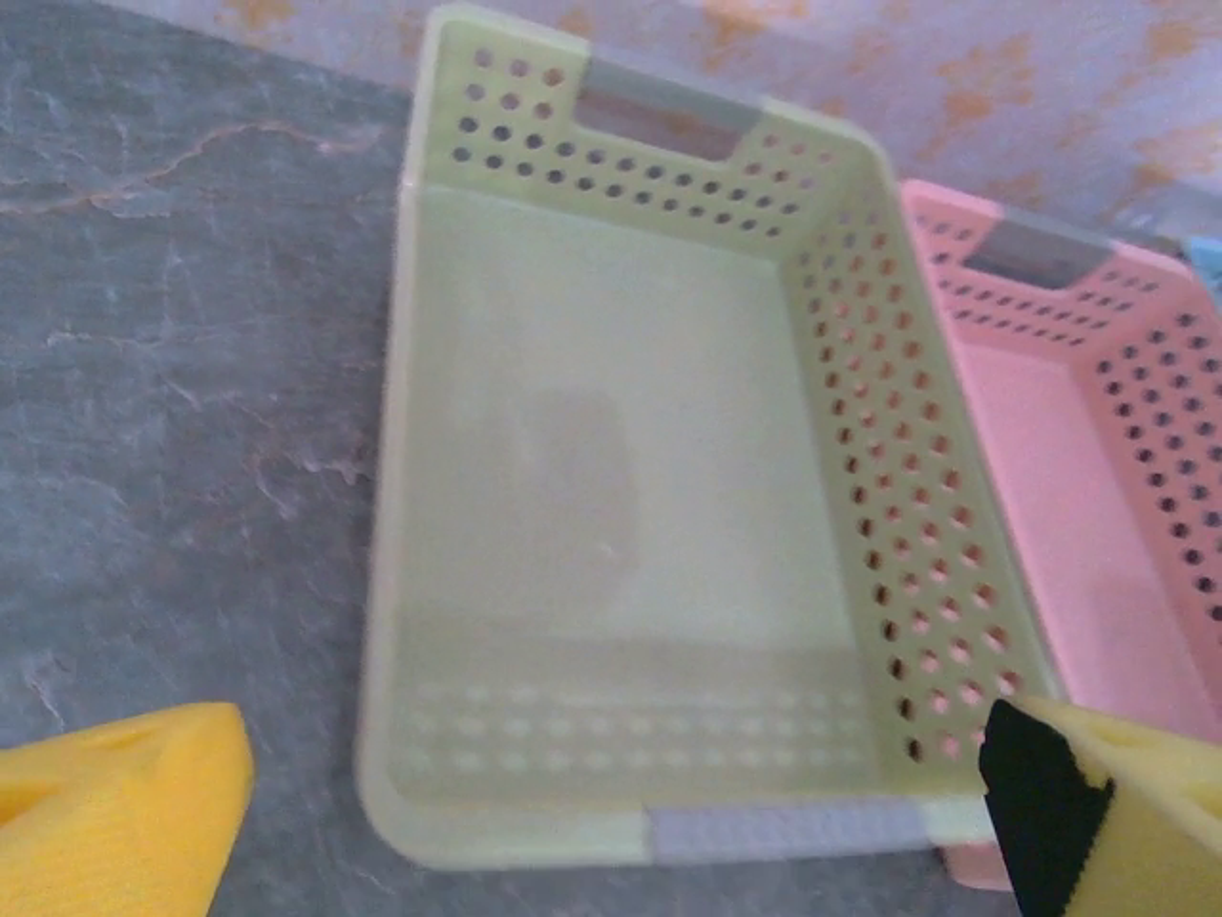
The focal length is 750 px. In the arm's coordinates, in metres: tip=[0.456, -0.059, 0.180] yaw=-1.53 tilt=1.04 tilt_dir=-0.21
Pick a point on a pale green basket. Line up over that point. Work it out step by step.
Pale green basket: pixel (694, 568)
Where the gripper would land: (467, 808)
Error right in the image: about 0.100 m
Error up in the image: about 0.100 m
Image right, in the arm's axes = (cos(yaw), sin(yaw)) = (cos(-1.53), sin(-1.53)) = (0.041, -0.999)
Image up, in the arm's axes = (-sin(yaw), cos(yaw)) = (0.999, 0.041)
Move = error right * image right + error up * image up = 0.100 * (0.041, -0.999) + 0.100 * (0.999, 0.041) = (0.104, -0.096) m
Target = tip + move = (0.456, -0.059) + (0.104, -0.096) = (0.560, -0.155) m
Length of the move = sqrt(0.104^2 + (-0.096)^2) = 0.142 m
Already lined up (within 0.02 m)? 0.142 >= 0.02, so no
